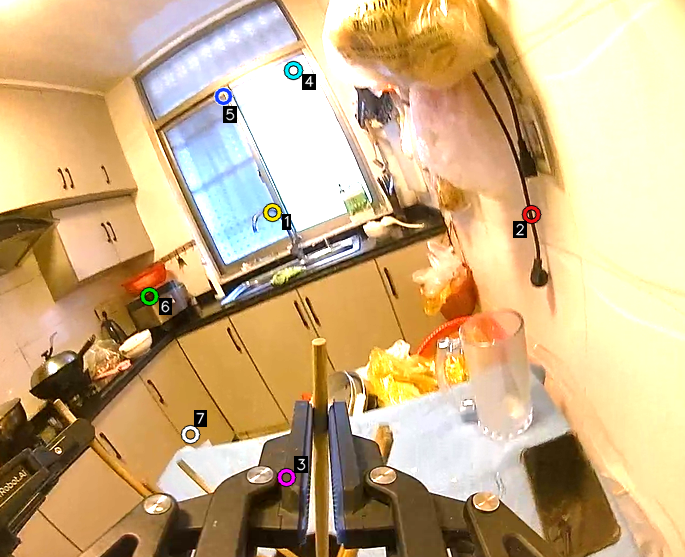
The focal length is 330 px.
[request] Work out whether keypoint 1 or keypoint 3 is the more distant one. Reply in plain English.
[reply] Keypoint 1, I'd say.
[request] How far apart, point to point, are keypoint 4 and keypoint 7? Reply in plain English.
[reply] 7.1 ft
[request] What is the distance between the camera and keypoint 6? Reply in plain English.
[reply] Depth: 4.8 ft.
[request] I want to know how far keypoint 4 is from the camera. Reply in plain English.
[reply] Looks like 5.9 ft.
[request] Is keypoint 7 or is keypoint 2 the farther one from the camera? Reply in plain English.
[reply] Keypoint 7 is the more distant one.
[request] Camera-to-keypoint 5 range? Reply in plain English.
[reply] Roughly 6.0 ft.
